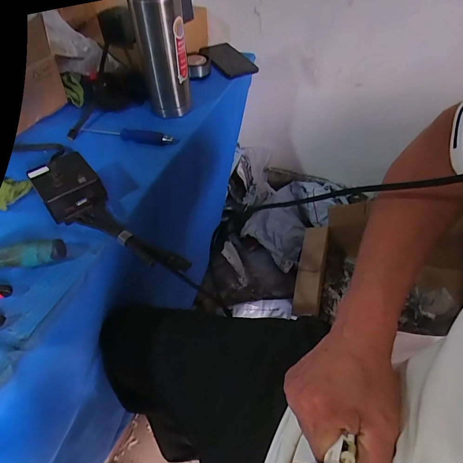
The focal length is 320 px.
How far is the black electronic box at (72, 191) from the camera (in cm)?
43.7
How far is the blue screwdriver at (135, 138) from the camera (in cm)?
55.4
